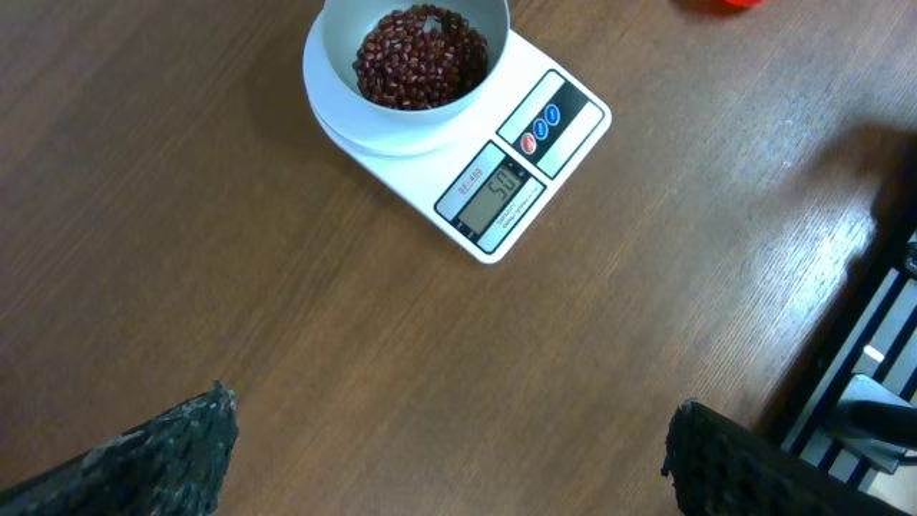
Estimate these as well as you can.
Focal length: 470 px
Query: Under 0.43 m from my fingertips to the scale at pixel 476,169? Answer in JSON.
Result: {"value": true}
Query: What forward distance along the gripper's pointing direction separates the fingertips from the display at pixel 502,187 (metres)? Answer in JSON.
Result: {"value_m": 0.261}
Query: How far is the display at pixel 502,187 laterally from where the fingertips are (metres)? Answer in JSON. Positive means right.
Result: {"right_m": 0.032}
